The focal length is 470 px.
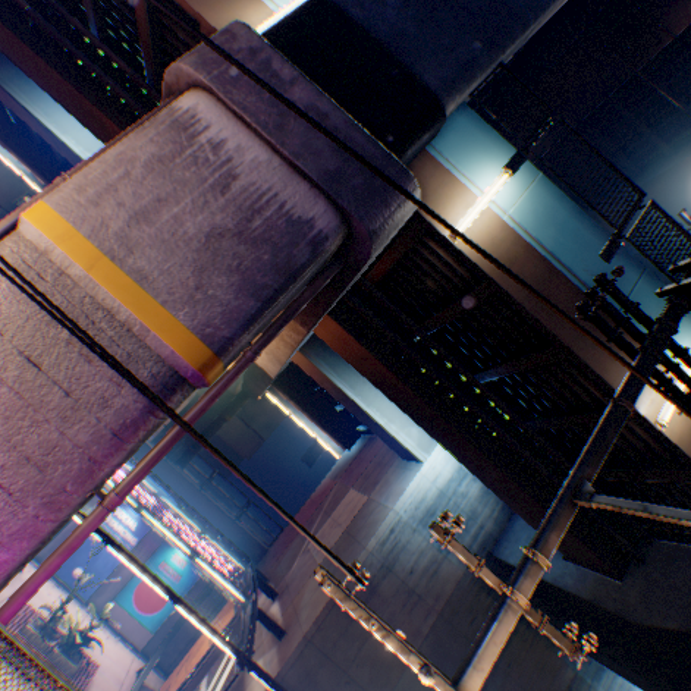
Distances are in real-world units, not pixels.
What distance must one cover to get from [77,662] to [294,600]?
8547mm

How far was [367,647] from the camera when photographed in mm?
15256

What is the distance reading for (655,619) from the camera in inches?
406

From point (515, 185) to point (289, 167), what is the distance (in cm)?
449

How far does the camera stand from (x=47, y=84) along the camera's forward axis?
467 inches

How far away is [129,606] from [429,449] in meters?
18.0

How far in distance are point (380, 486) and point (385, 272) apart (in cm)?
1081

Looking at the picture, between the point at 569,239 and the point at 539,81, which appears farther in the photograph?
the point at 539,81

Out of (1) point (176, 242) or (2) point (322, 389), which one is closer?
(1) point (176, 242)

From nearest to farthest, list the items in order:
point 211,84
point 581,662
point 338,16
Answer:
point 211,84
point 338,16
point 581,662

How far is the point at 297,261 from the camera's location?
6.82 metres

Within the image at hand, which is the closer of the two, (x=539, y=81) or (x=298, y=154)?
(x=298, y=154)

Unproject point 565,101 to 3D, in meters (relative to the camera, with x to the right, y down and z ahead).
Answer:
(9.94, -11.03, 20.14)

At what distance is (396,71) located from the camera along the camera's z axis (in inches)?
303

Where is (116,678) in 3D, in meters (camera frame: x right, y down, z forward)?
(-9.68, 13.99, 21.33)

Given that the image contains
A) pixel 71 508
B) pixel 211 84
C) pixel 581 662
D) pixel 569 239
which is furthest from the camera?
pixel 581 662

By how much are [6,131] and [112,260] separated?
27827mm

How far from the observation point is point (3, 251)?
601cm

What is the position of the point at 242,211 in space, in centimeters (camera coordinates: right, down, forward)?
(-148, -196, 670)

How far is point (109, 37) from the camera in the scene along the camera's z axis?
1096cm

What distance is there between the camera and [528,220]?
8.65 meters

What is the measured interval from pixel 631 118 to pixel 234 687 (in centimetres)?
2728

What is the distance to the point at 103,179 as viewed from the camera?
6.35 meters
